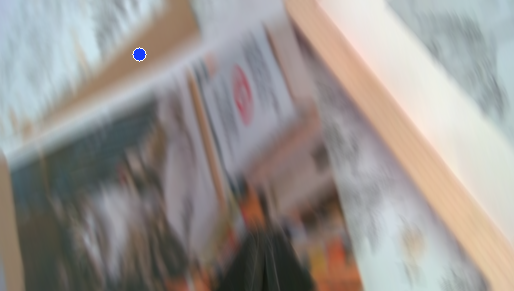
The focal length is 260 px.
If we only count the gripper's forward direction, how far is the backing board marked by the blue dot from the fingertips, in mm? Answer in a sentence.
Moving straight along its axis, the tool tip reaches the level of the backing board marked by the blue dot after 164 mm.
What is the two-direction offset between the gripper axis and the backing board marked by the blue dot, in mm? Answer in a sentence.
For the TCP to aim directly at the backing board marked by the blue dot, the required in-plane correction is 106 mm to the left and 47 mm up.
